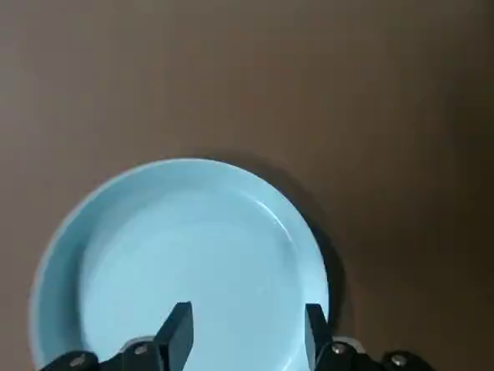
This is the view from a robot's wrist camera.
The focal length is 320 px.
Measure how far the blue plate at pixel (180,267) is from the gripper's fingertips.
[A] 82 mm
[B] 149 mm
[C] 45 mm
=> A
